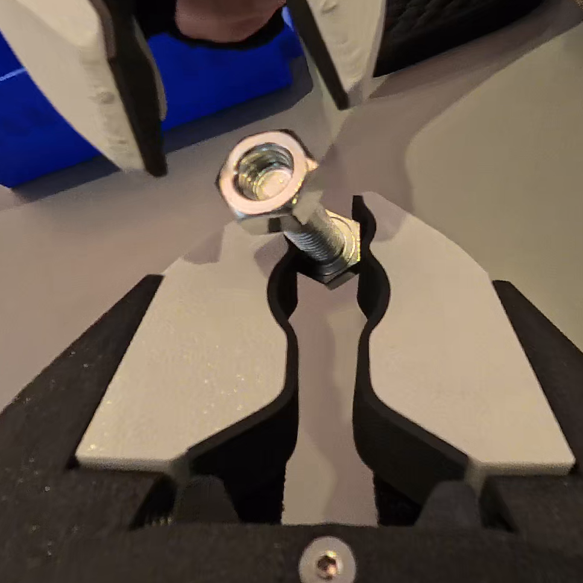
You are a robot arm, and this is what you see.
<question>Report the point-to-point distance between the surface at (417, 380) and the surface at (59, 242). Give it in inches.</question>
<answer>14.9 inches</answer>
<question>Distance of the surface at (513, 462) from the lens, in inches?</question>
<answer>2.6 inches</answer>
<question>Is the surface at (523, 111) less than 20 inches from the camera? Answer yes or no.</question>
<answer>Yes</answer>
